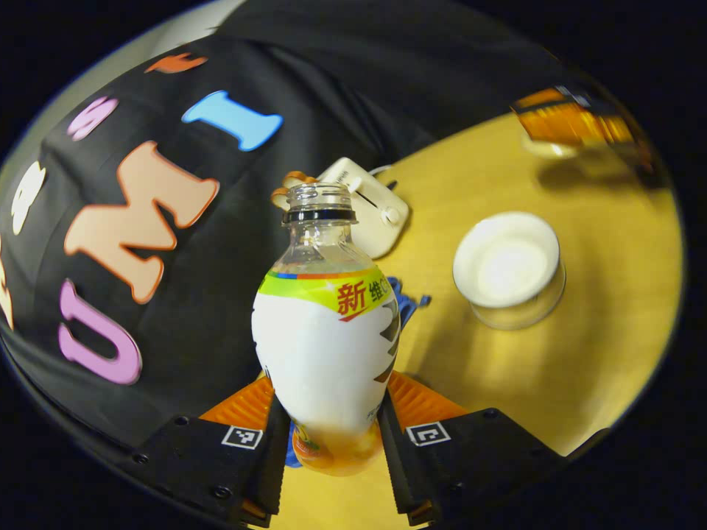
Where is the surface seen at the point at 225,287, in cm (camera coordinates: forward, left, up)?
(56.3, 34.1, -6.8)

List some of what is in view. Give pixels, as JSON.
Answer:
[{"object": "water bottle", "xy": [326, 324]}]

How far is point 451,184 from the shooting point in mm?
423

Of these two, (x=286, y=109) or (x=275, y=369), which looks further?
(x=286, y=109)

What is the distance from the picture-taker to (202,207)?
527 millimetres

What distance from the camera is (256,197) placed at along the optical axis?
2.020 ft

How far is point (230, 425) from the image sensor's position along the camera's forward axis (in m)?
0.061

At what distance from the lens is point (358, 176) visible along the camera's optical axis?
1.277ft

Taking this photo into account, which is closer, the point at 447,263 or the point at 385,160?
the point at 447,263

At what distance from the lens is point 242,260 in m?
0.593

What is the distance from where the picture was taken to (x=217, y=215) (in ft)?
1.813

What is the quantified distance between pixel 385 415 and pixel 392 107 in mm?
1182

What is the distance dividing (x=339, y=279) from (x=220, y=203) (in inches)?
24.71

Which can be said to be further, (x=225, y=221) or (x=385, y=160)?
(x=385, y=160)

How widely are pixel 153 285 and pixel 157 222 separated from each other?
19.0 centimetres

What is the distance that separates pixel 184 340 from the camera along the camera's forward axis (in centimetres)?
48.1

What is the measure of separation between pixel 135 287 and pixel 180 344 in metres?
0.216

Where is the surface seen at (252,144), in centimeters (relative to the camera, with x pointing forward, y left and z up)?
(59.4, 30.4, 42.9)
